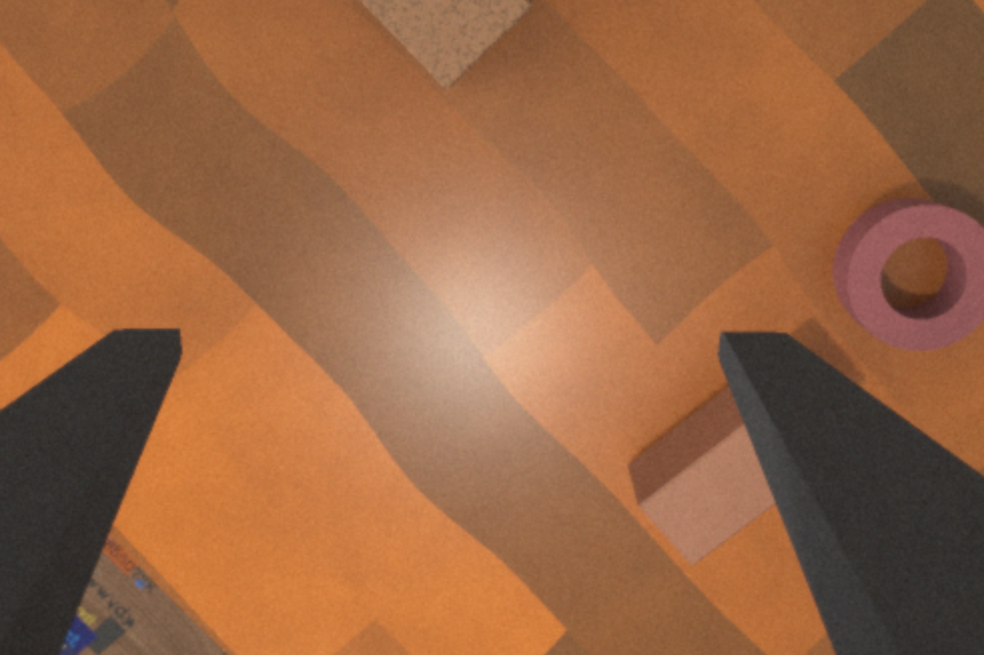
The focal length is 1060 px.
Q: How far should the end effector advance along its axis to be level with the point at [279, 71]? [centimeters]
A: 29.7 cm
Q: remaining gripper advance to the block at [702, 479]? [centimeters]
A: 21.1 cm
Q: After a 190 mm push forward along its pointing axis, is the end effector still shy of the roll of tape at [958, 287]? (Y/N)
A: Y
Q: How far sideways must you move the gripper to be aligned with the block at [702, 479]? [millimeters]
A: 93 mm right
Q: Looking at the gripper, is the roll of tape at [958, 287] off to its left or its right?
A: Right
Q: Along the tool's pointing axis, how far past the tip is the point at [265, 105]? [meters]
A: 0.294 m
